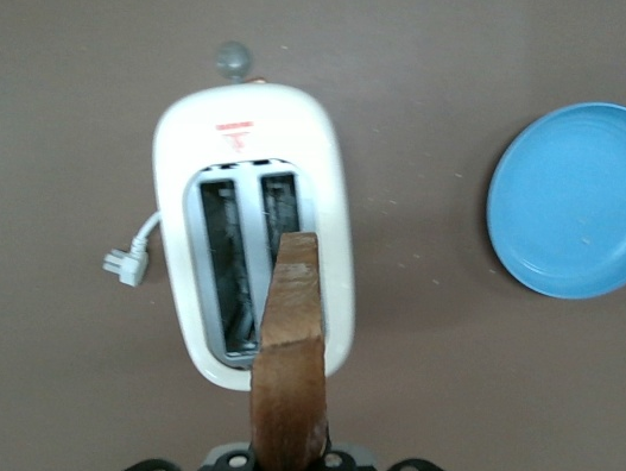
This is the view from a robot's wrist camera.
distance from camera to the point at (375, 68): 45.4 centimeters.
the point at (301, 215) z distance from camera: 32.5 centimeters.
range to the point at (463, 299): 49.9 centimeters.
